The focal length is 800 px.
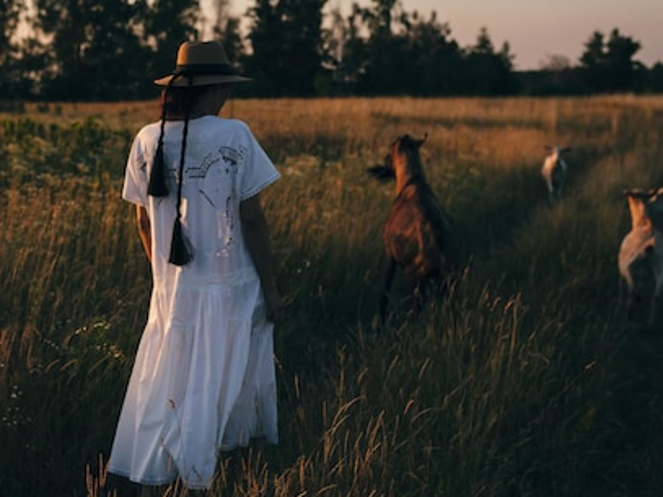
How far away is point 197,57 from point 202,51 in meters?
0.04

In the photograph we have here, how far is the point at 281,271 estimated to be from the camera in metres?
6.47

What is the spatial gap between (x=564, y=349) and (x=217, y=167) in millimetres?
3176

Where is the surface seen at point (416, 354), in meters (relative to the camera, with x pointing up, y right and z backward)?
(-0.62, 0.50, -4.74)

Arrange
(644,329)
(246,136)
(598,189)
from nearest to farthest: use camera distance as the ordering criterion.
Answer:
(246,136) → (644,329) → (598,189)

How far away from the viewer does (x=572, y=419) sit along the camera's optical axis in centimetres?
446

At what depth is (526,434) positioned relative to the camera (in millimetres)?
4261

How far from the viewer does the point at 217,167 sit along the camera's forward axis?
313 centimetres

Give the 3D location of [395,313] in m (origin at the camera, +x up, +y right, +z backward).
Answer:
(-0.49, 0.48, -6.02)

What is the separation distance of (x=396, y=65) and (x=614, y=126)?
41991 millimetres

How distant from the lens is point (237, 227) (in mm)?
3261

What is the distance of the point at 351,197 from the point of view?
9459mm

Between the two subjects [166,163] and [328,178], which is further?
[328,178]

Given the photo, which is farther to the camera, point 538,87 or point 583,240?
point 538,87

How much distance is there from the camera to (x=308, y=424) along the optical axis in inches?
146

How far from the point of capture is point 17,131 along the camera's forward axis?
489 inches

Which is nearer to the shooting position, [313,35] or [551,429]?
[551,429]

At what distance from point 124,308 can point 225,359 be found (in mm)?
2111

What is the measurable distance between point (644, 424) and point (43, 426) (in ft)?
10.9

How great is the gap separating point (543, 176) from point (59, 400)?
38.5ft

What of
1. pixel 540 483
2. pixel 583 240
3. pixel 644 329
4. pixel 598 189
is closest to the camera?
pixel 540 483

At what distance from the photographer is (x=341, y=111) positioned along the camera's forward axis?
24223 mm

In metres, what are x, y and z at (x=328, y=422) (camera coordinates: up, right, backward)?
(-0.82, -0.01, -3.78)
